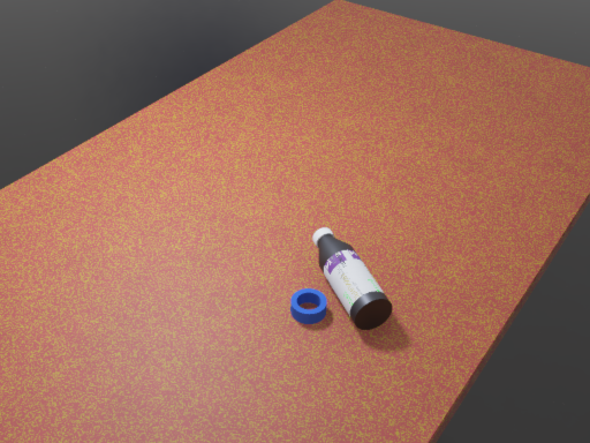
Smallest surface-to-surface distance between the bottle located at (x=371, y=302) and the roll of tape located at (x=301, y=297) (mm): 15 millimeters
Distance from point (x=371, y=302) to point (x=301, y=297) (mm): 105 millimeters
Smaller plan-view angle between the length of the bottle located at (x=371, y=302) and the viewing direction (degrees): 22 deg
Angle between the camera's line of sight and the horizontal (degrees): 38 deg
